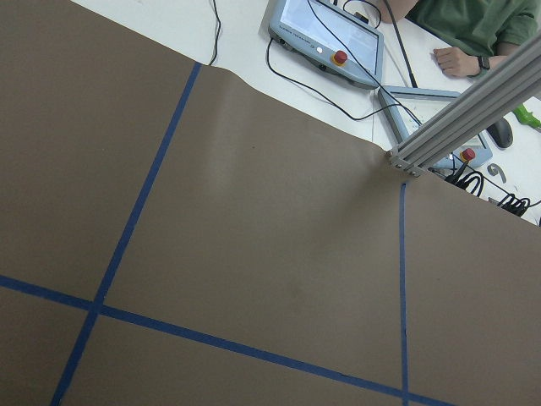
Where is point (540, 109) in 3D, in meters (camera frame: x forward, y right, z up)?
(1.325, 0.914, 0.325)

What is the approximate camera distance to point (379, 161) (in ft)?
2.274

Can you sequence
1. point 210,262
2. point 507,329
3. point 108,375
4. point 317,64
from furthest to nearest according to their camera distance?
point 317,64 → point 507,329 → point 210,262 → point 108,375

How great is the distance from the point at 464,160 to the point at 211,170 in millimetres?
678

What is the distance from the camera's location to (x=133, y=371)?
0.395 m

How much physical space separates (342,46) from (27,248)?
0.805 meters

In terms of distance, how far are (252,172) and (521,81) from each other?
380 mm

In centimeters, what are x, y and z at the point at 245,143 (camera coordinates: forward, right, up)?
(58.5, -3.8, 9.2)

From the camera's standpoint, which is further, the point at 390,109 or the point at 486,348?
the point at 390,109

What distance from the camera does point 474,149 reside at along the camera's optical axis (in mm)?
988

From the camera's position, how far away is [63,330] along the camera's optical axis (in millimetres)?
385

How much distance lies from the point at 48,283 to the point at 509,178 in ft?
3.599

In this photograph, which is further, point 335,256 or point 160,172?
point 335,256

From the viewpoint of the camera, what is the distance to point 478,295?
0.653 meters

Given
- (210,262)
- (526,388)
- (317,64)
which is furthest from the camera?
(317,64)

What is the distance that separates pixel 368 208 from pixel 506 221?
347 millimetres

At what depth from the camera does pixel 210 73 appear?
615mm

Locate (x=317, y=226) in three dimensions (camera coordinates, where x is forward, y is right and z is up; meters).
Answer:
(0.574, 0.068, -0.031)

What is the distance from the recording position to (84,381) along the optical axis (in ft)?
1.228

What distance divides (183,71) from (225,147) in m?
0.141

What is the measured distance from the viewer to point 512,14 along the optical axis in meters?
1.233

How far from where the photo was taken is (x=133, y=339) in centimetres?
40.8

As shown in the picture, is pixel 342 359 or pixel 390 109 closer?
pixel 342 359
